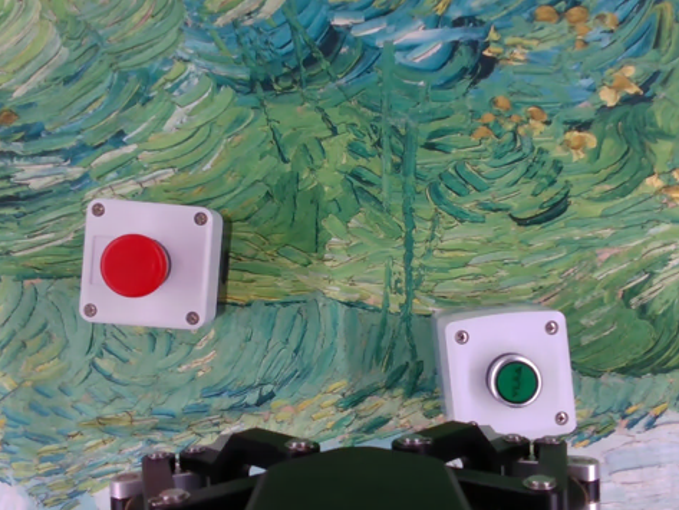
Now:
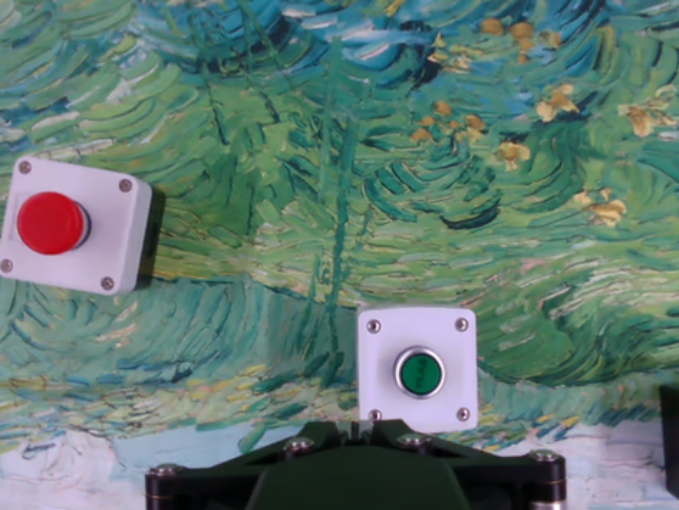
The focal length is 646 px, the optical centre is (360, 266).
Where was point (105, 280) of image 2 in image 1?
[190, 315]
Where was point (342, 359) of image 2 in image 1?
[422, 368]
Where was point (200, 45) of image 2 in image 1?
[251, 64]
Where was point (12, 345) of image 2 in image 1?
[94, 384]
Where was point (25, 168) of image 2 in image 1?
[98, 211]
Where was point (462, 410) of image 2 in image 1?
[560, 414]
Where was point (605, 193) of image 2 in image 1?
[676, 174]
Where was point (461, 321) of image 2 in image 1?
[551, 323]
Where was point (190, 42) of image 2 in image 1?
[241, 62]
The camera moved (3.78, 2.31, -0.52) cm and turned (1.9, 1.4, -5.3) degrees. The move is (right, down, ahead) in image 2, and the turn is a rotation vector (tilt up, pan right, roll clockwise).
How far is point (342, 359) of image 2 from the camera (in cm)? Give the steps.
Match in image 1: (422, 368)
Lens distortion: small
Without the rotation = (422, 368) rotated by (-1.9, -1.4, 5.3) degrees = (396, 394)
Disparity in x = 396 - 342 = 54 px
Pixels from centre = 396 - 360 = 36 px
Depth = (focal length * move right - pixels from centre * move ahead) / disparity = (646 * 3.78 - 36 * (-0.52)) / 54 = (2441.88 - (-18.72)) / 54 = 2460.6 / 54 = 45.6 cm
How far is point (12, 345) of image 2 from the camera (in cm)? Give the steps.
Match in image 1: (94, 384)
Lens distortion: small
Without the rotation = (94, 384) rotated by (-1.9, -1.4, 5.3) degrees = (63, 381)
Disparity in x = 63 - 12 = 51 px
Pixels from centre = 63 - 360 = -297 px
Depth = (focal length * move right - pixels from centre * move ahead) / disparity = (646 * 3.78 - (-297) * (-0.52)) / 51 = (2441.88 - 154.44) / 51 = 2287.44 / 51 = 44.9 cm
